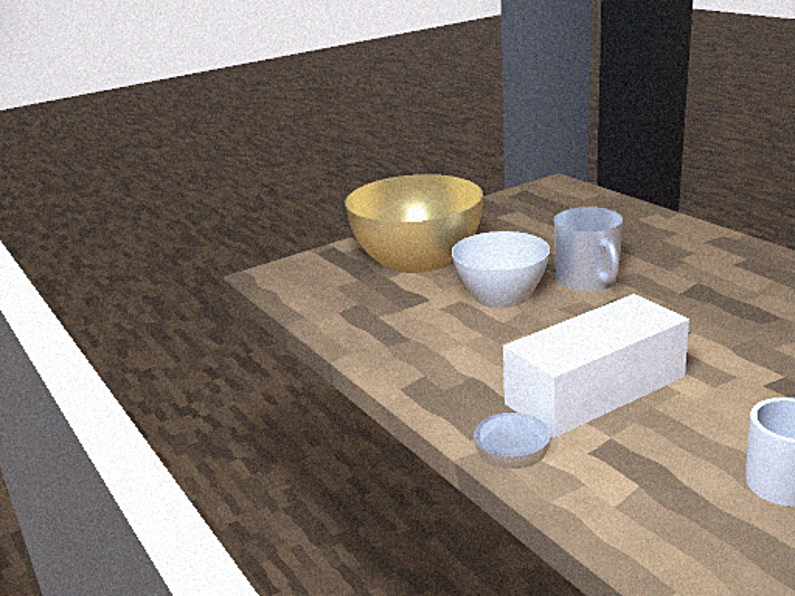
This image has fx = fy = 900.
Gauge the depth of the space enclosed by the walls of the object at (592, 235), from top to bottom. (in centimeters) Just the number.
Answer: 7
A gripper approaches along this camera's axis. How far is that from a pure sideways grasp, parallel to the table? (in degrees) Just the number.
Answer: 26
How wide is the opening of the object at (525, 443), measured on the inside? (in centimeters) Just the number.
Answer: 5
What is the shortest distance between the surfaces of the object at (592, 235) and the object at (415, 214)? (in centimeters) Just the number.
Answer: 9
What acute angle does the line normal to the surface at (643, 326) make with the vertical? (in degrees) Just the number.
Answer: 1
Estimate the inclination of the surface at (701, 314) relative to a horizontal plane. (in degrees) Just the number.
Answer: 0
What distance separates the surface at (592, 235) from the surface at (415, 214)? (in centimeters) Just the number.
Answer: 28
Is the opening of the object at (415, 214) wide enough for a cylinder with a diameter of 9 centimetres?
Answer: yes
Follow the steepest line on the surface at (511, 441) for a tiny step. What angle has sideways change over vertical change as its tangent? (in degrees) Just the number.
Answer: 90
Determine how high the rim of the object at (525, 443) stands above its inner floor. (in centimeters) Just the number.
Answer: 1
